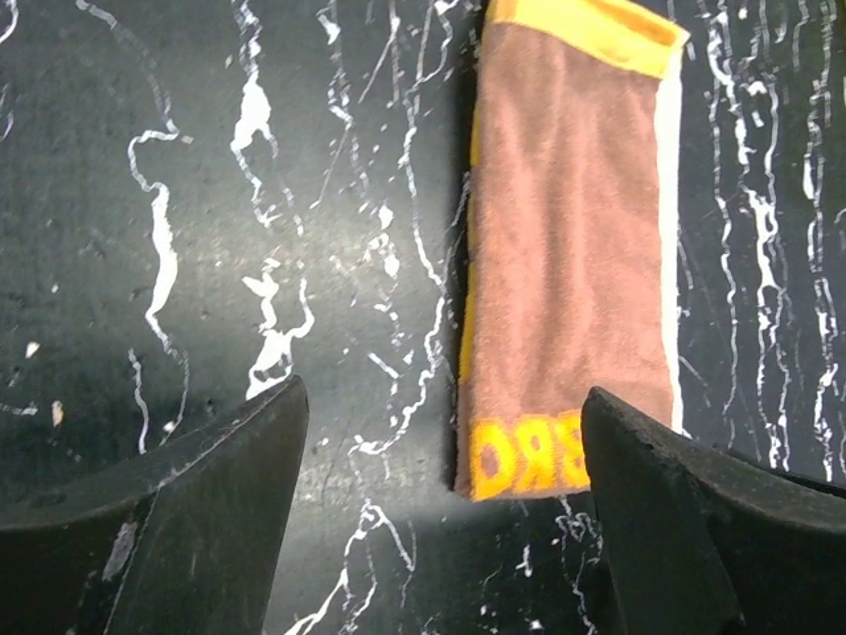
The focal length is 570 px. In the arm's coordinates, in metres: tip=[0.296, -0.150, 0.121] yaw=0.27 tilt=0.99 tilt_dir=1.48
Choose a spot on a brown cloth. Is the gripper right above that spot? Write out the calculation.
Brown cloth: at (562, 330)
Where the gripper would land: (326, 373)
Offset right in the image ≈ 0.110 m
Offset up in the image ≈ 0.019 m
Image right, in the arm's axes = (cos(yaw), sin(yaw)) = (cos(0.27), sin(0.27)) = (0.964, 0.267)
Image up, in the arm's axes = (-sin(yaw), cos(yaw)) = (-0.267, 0.964)
Move = offset right · image right + offset up · image up = 0.110 · (0.964, 0.267) + 0.019 · (-0.267, 0.964) = (0.101, 0.048) m
Target = tip + move = (0.296, -0.150) + (0.101, 0.048) = (0.397, -0.102) m
Distance to move = √(0.101² + 0.048²) = 0.112 m
Lined up (within 0.02 m)? 0.112 ≥ 0.02, so no
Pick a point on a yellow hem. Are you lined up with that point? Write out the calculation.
Yellow hem: at (608, 27)
Where the gripper would land: (326, 373)
Offset right in the image ≈ 0.129 m
Offset up in the image ≈ 0.168 m
Image right, in the arm's axes = (cos(yaw), sin(yaw)) = (cos(0.27), sin(0.27)) = (0.964, 0.267)
Image up, in the arm's axes = (-sin(yaw), cos(yaw)) = (-0.267, 0.964)
Move = offset right · image right + offset up · image up = 0.129 · (0.964, 0.267) + 0.168 · (-0.267, 0.964) = (0.079, 0.196) m
Target = tip + move = (0.296, -0.150) + (0.079, 0.196) = (0.375, 0.046) m
Distance to move = √(0.079² + 0.196²) = 0.211 m
Lined up (within 0.02 m)? 0.211 ≥ 0.02, so no
